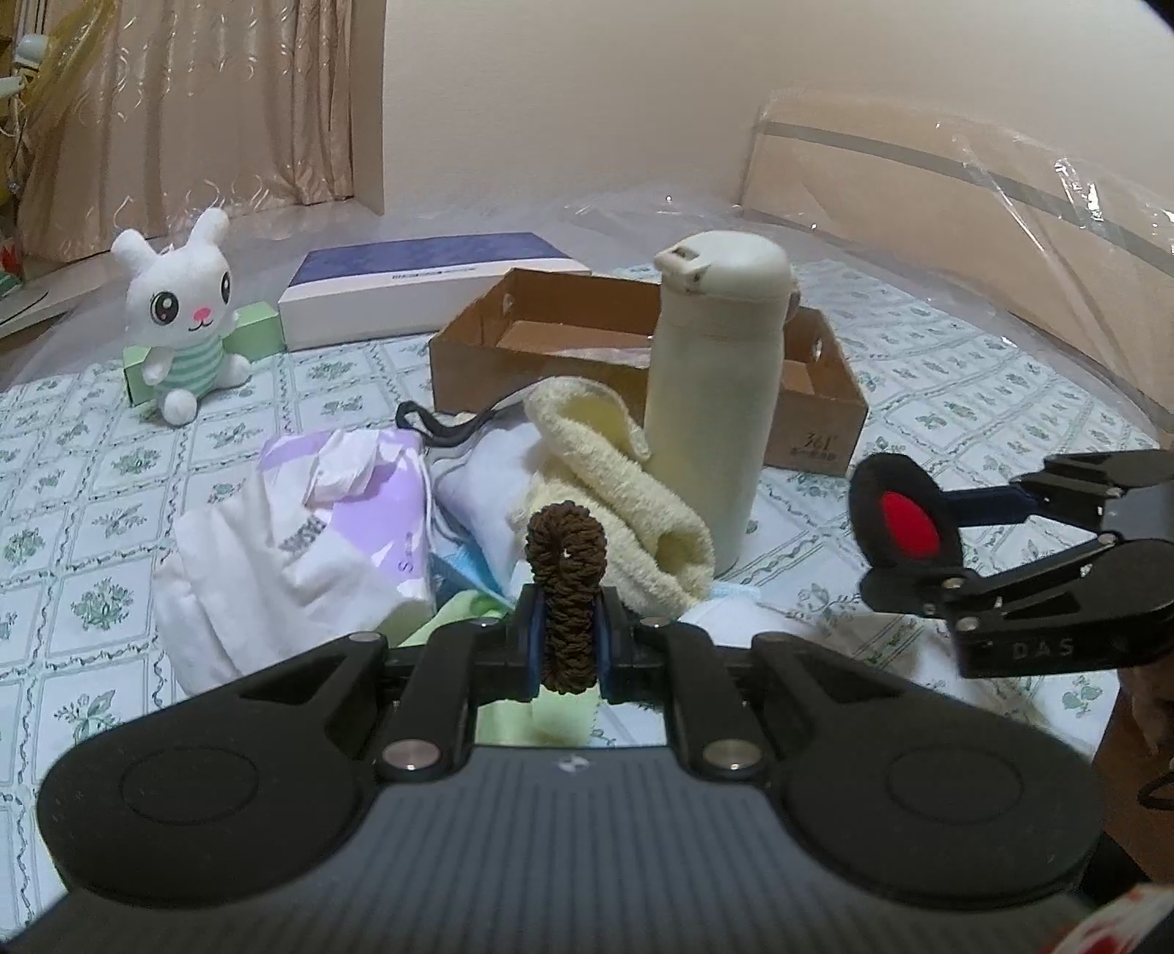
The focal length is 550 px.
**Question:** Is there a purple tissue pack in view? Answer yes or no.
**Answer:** Yes

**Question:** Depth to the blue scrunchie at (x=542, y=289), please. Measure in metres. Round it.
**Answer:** Blue scrunchie not found

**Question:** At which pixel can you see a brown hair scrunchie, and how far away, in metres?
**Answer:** (x=567, y=580), 0.13 m

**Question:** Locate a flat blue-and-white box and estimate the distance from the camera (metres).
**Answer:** (x=434, y=287), 0.55 m

